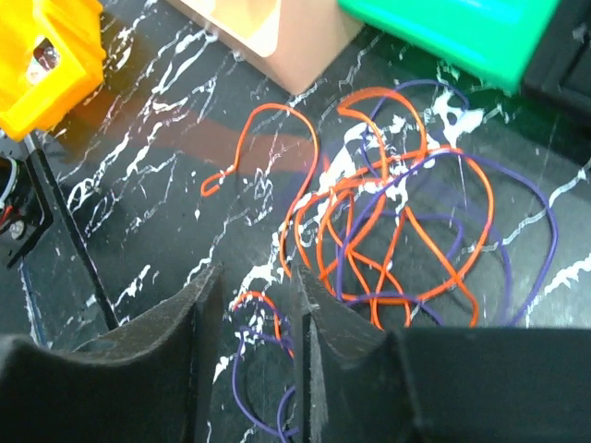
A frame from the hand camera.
From the camera, how far is point (330, 91) in centimeters? Reply in plain English.

Point (330, 91) sits 26.0 cm from the camera.

Which lies at a shorter distance from the camera: point (540, 307) or point (127, 47)? Reply in plain English.

In this photo, of point (540, 307) and point (127, 47), the one closer to the camera is point (540, 307).

What depth does the camera see point (60, 65) at in centimeters? Reply in plain English.

Point (60, 65) has a depth from the camera of 36.8 cm.

What depth does the camera see point (233, 146) at in centimeters? Reply in plain English.

The camera is separated from point (233, 146) by 28.5 cm.

Tell me the distance between the camera and point (150, 224). Report lengths in centimeters. Reply in plain English.

The distance from the camera to point (150, 224) is 29.9 cm.

Checking: how far is point (418, 369) from point (540, 307) in centimeters? Reply in plain English.

The Euclidean distance from point (418, 369) to point (540, 307) measures 16.2 cm.

Where along the depth axis is point (418, 369), counting from the camera in centimeters? Reply in plain English.

The distance between the lens and point (418, 369) is 3.5 cm.

